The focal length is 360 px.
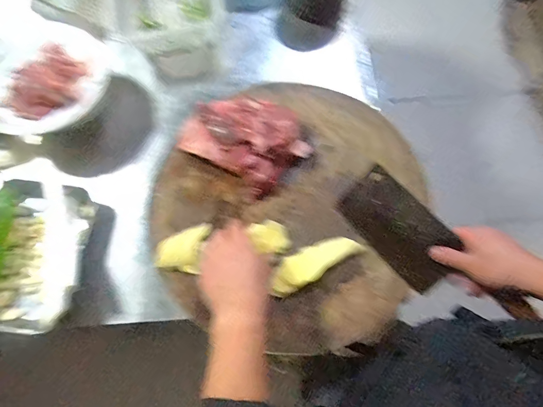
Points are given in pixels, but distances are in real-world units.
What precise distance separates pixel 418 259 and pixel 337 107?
0.291 meters

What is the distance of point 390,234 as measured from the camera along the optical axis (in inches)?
21.77

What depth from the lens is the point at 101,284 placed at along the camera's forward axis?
62.0cm

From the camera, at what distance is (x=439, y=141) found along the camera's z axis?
1.567 meters

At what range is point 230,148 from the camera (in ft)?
1.937

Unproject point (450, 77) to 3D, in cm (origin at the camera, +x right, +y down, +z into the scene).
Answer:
(79.0, -56.0, 160.4)

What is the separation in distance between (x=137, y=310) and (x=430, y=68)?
156.5cm

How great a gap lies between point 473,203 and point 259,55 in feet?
4.077

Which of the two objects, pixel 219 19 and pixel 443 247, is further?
pixel 219 19

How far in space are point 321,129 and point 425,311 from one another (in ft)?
1.103

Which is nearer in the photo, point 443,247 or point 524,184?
point 443,247

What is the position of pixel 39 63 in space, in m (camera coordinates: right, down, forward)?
(-0.421, -0.254, 0.658)

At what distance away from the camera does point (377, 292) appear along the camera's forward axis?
1.783ft

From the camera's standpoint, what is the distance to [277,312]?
529 mm

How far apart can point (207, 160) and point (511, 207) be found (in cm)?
148.7

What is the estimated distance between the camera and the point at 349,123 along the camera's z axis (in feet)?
2.058

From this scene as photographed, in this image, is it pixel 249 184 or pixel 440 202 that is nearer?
pixel 249 184

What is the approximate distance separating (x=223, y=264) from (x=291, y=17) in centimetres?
62.5

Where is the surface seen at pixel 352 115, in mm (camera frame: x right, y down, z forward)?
(140, -154, 631)

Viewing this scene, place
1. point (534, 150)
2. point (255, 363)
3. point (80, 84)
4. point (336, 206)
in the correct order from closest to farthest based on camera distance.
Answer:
point (255, 363), point (336, 206), point (80, 84), point (534, 150)

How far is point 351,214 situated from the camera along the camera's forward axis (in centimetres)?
57.9

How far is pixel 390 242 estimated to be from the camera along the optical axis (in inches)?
21.79

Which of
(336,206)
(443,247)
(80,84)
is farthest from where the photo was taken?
(80,84)
